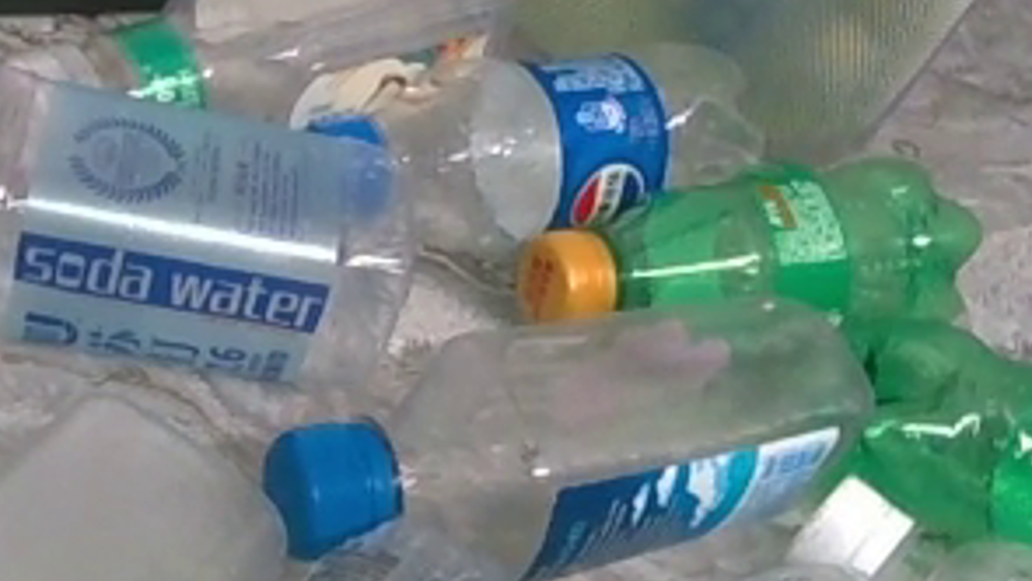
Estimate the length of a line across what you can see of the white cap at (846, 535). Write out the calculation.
Actual size ≈ 2.0 cm
Opposite edges: (818, 513), (884, 565)
Size in pixels = √((884 − 818)² + (565 − 513)²) = 84 px
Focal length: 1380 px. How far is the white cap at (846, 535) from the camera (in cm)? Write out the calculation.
Distance from the camera = focal length × actual size ÷ size in pixels = 1380 × 2.0 ÷ 84 = 32.9 cm
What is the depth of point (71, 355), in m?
0.35
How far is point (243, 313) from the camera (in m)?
0.34
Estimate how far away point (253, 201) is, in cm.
34.3
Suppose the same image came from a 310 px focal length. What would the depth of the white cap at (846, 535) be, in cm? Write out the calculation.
Distance from the camera = focal length × actual size ÷ size in pixels = 310 × 2.0 ÷ 84 = 7.4 cm
